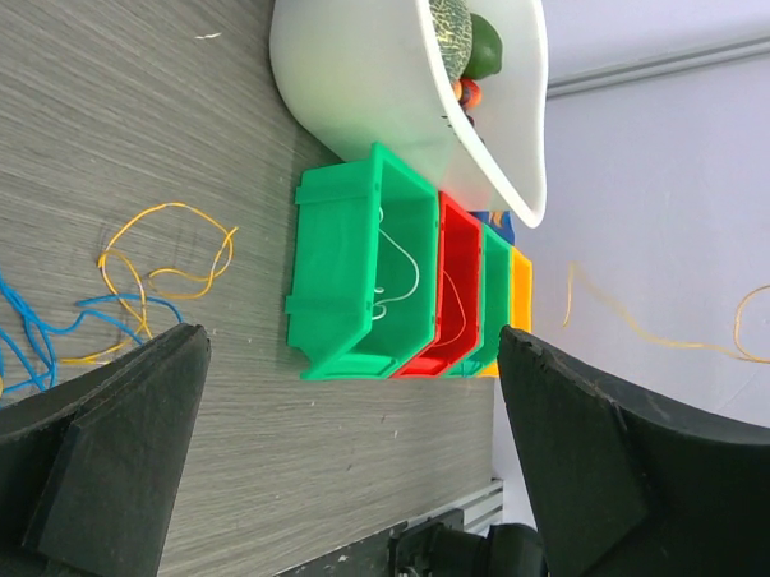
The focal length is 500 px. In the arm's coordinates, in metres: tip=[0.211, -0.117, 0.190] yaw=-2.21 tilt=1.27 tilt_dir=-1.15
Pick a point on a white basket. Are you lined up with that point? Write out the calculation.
White basket: at (356, 63)
Where the gripper would land, going straight down: (48, 331)
Offset right in the picture ≈ 0.142 m
Offset up in the picture ≈ 0.179 m
Picture right, in the arm's axes = (cos(yaw), sin(yaw)) = (cos(-2.21), sin(-2.21)) = (-0.597, -0.803)
Picture up, in the arm's axes = (-sin(yaw), cos(yaw)) = (0.803, -0.597)
Move = offset right · picture right + offset up · picture up = 0.142 · (-0.597, -0.803) + 0.179 · (0.803, -0.597) = (0.059, -0.221) m
New position = tip + move = (0.211, -0.117) + (0.059, -0.221) = (0.270, -0.338) m
Length of the move = √(0.059² + (-0.221)²) = 0.229 m
Lined up (within 0.02 m)? 0.229 ≥ 0.02, so no
